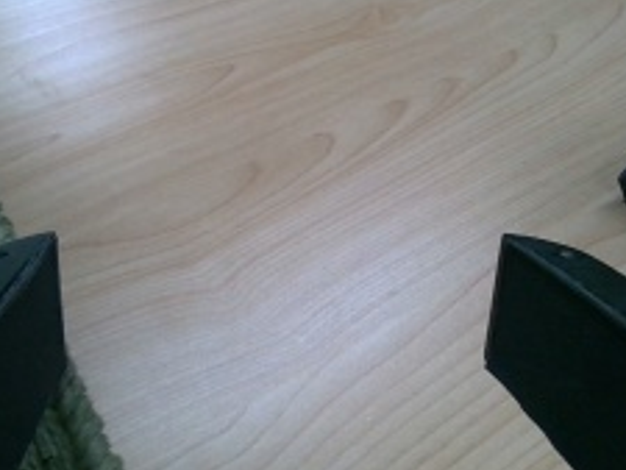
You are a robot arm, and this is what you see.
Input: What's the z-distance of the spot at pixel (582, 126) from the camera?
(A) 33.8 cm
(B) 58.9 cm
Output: A
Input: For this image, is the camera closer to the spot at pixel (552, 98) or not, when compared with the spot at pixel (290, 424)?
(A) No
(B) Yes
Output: A
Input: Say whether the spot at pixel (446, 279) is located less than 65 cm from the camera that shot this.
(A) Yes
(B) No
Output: A
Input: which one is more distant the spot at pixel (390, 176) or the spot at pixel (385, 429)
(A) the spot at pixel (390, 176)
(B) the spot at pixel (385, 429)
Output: A
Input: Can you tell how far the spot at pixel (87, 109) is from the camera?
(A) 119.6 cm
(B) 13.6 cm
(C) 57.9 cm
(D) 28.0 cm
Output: D
